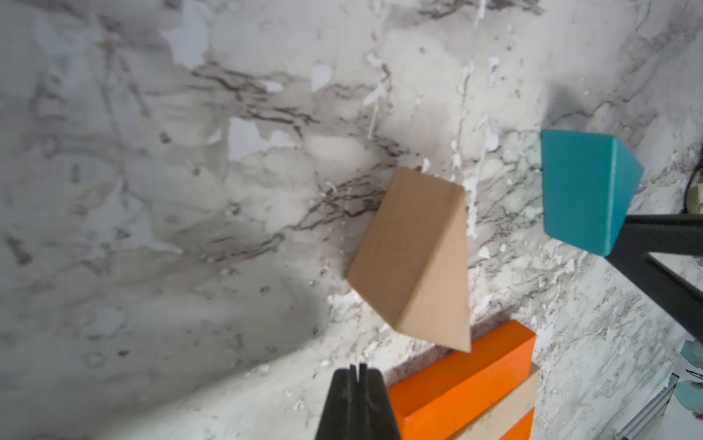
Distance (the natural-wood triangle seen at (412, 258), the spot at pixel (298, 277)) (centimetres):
3.6
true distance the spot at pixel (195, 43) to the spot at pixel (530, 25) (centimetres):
11.9
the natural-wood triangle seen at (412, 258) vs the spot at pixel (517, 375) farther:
spot at pixel (517, 375)
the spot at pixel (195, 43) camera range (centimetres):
6.6
